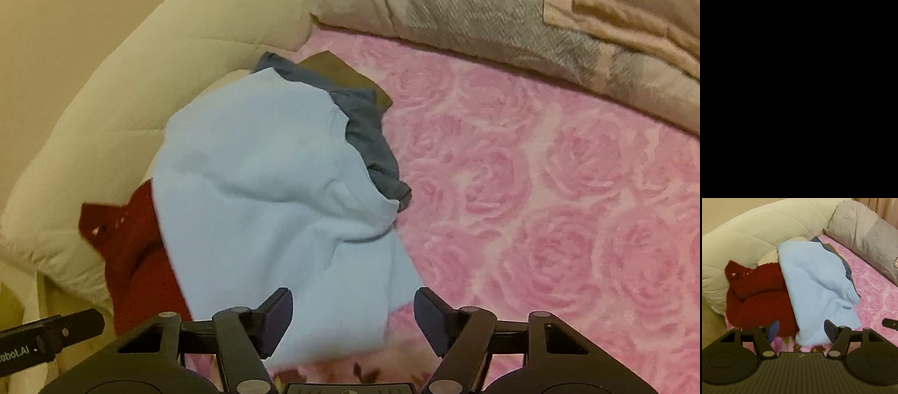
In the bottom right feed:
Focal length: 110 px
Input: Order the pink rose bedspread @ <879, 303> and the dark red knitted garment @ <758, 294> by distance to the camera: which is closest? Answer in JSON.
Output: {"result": "dark red knitted garment"}
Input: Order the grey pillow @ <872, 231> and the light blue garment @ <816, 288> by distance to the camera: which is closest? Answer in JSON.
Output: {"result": "light blue garment"}
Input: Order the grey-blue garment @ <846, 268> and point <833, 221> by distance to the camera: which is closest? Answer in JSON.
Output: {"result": "grey-blue garment @ <846, 268>"}
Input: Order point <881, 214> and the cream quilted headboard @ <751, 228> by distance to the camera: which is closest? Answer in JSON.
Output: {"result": "cream quilted headboard @ <751, 228>"}
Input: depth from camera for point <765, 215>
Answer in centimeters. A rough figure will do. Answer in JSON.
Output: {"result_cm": 36}
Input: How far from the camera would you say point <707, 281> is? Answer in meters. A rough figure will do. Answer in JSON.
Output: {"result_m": 0.32}
